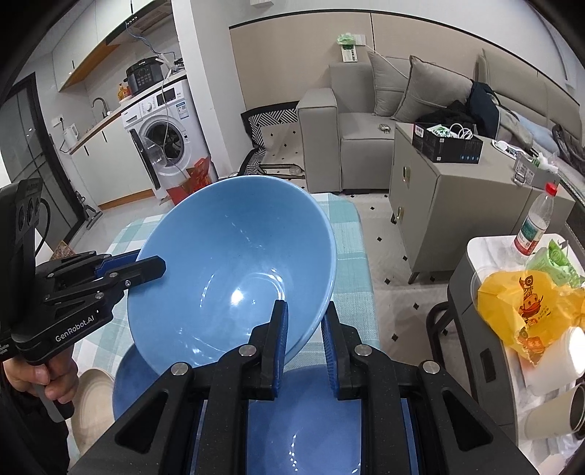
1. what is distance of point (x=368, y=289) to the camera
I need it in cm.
Its depth is about 31.1 centimeters.
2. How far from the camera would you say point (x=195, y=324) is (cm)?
Estimated at 17.2 centimeters.
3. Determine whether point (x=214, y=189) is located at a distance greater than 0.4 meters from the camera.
No
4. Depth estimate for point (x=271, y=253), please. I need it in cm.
The depth is 20.3 centimeters.
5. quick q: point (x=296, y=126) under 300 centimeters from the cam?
Yes
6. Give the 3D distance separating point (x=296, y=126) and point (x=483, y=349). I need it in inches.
Roughly 71.4 inches.
